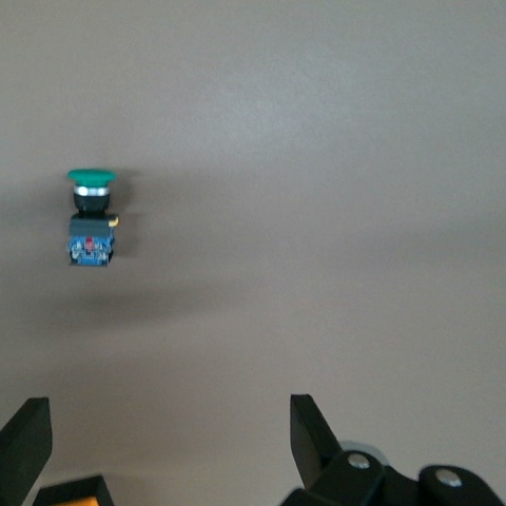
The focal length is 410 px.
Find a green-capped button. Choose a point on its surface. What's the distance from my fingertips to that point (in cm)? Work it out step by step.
Where the fingertips would meet: at (170, 403), depth: about 16.4 cm
Green-capped button: at (91, 178), depth: about 33.0 cm
Forward = object depth - fingertip depth = 33.0 - 16.4 = 16.6 cm
Right of the fingertips: about -7.5 cm
Down from the fingertips: about -12.1 cm
Distance = sqrt(forward^2 + right^2 + down^2) = sqrt(16.6^2 + (-7.5)^2 + (-12.1)^2) = 21.9 cm
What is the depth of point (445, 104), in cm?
34.1
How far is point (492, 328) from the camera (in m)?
0.392
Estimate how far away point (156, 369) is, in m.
0.399
